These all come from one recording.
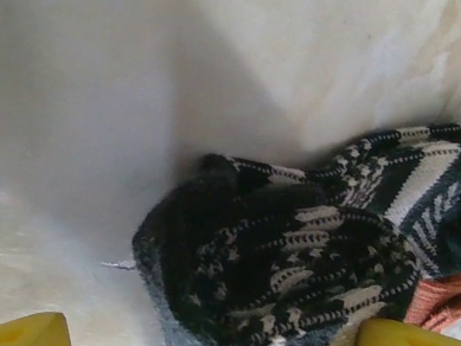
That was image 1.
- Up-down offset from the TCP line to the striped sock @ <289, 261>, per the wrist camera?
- 0.6 inches up.
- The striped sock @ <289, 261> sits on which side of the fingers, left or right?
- Right.
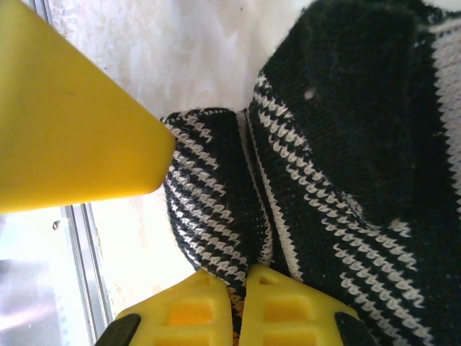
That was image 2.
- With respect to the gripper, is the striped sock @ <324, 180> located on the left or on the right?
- Right.
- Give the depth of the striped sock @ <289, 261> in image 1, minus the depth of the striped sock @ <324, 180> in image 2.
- 0.8 inches.
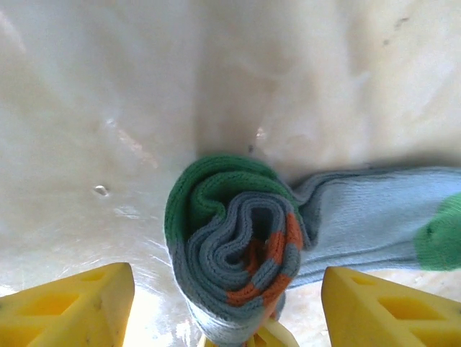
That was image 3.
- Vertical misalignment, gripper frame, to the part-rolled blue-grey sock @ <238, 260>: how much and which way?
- 0.3 inches up.
